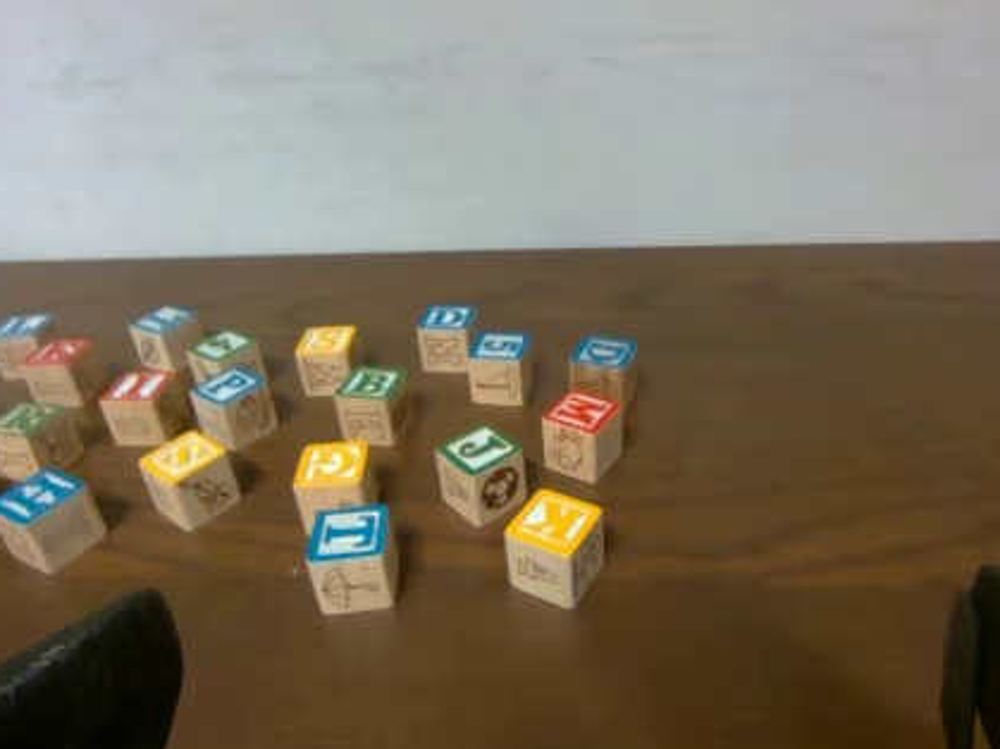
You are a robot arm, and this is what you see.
Prompt: In this image, is the wooden cube at <552, 537> narrower than 1.9cm? Reply YES or NO.
Response: NO

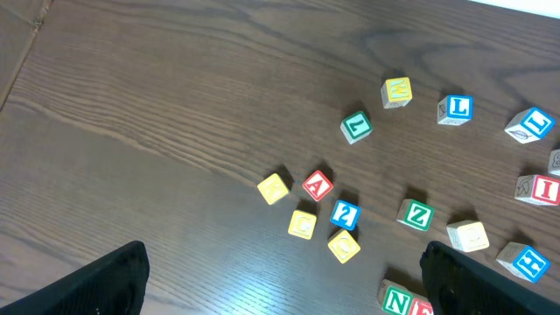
Prompt: In this image, is the yellow-faced cube at <343, 245> narrower than 6.1cm? Reply YES or NO.
Response: YES

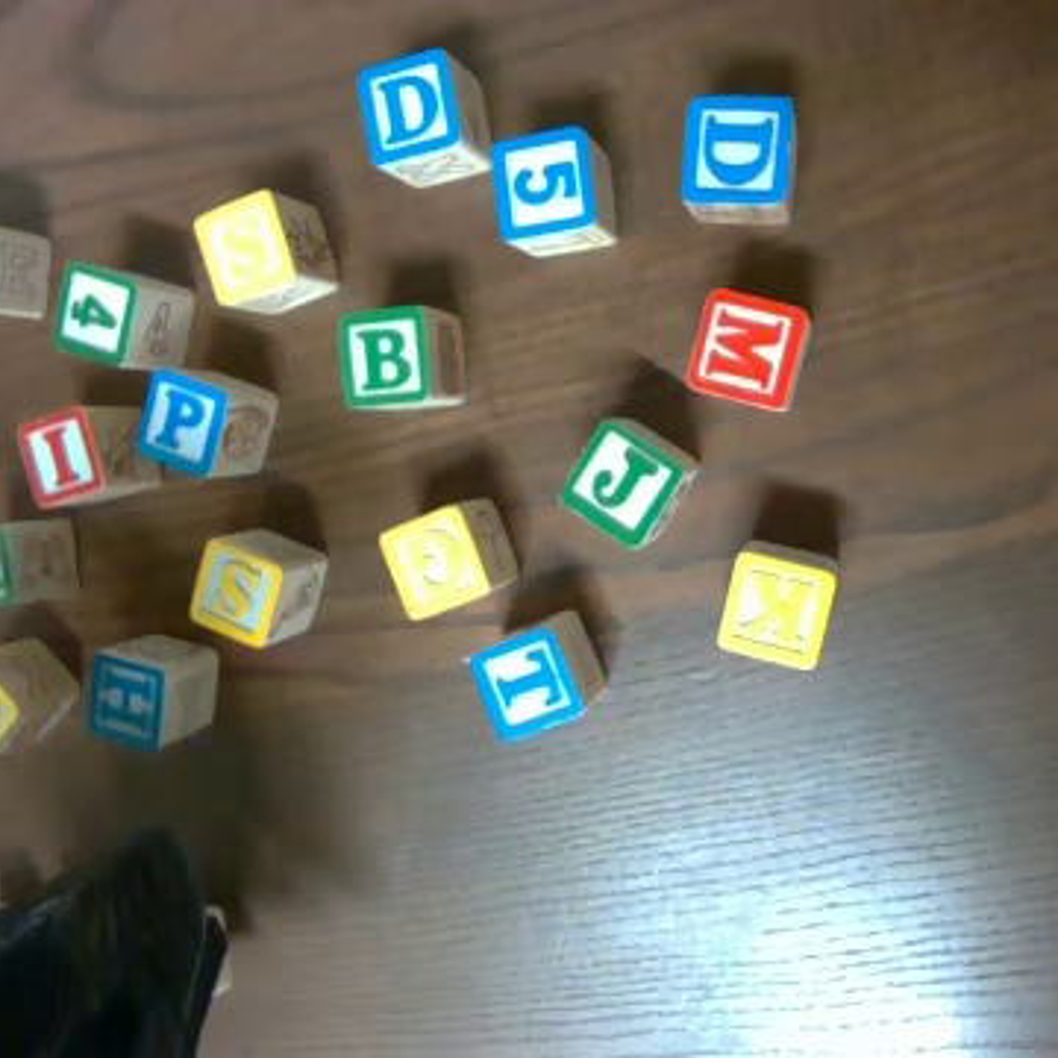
Prompt: In this image, is the red-edged cube at <753, 327> narrower than 5.3cm? Reply YES or NO.
Response: YES

